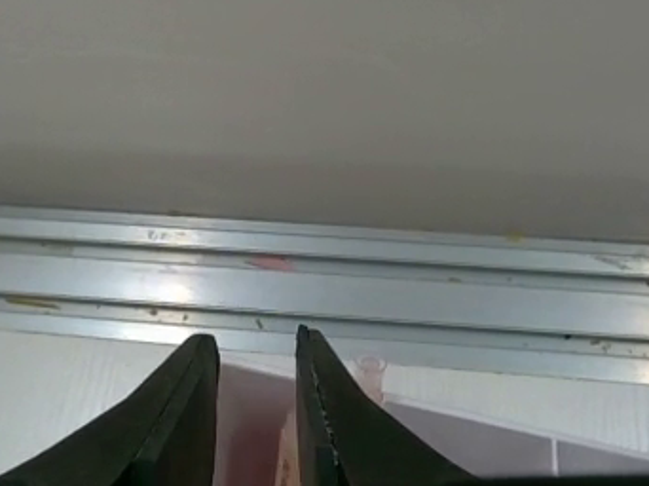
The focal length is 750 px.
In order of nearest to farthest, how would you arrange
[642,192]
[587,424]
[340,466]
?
[340,466] → [587,424] → [642,192]

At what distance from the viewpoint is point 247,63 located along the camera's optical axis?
0.269 m

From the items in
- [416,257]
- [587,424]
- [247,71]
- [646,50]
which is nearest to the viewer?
[646,50]

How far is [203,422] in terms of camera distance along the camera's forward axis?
0.349ft

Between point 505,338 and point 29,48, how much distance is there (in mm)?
232

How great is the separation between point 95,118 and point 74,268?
8.5 centimetres

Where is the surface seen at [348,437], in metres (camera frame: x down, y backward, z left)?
(0.024, -0.092, -0.003)

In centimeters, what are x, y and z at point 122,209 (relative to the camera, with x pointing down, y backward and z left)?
(-1.7, -37.6, 10.3)

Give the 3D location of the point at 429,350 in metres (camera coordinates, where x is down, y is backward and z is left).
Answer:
(0.048, -0.338, -0.047)

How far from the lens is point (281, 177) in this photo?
0.342m

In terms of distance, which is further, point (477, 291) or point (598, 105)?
point (477, 291)

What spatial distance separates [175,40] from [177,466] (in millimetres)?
203

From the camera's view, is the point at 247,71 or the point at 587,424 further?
the point at 587,424

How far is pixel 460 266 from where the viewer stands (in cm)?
35.8

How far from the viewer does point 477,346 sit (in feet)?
1.115

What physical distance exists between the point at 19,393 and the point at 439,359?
0.597ft

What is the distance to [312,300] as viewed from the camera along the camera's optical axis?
1.143 ft

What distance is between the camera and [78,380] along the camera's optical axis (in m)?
0.313

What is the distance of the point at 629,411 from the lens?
307 mm

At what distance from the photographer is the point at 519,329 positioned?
0.342m

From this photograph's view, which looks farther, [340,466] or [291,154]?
[291,154]

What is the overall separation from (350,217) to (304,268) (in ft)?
0.118

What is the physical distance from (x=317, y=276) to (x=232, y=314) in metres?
0.044
